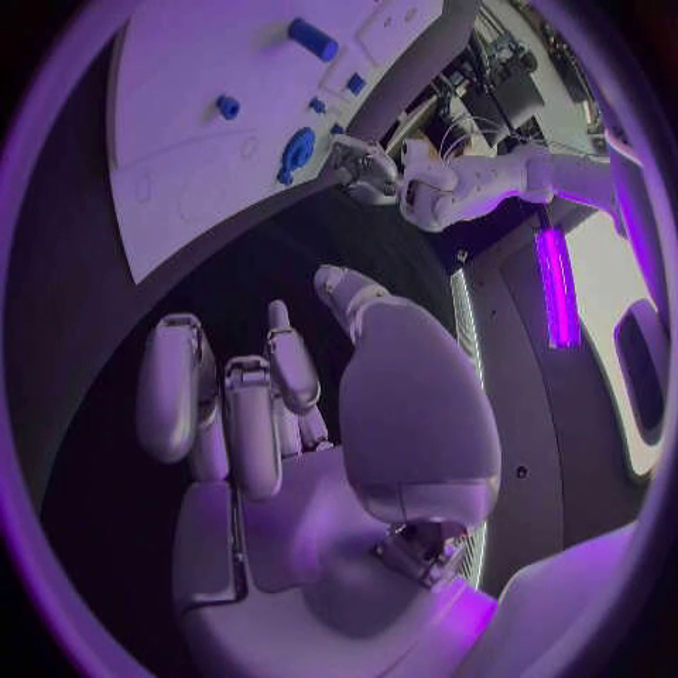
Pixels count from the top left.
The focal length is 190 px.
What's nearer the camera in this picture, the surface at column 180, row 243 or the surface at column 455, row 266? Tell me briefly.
the surface at column 180, row 243
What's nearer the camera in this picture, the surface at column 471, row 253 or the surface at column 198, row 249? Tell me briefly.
the surface at column 198, row 249
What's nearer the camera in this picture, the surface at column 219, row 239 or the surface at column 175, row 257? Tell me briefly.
the surface at column 175, row 257
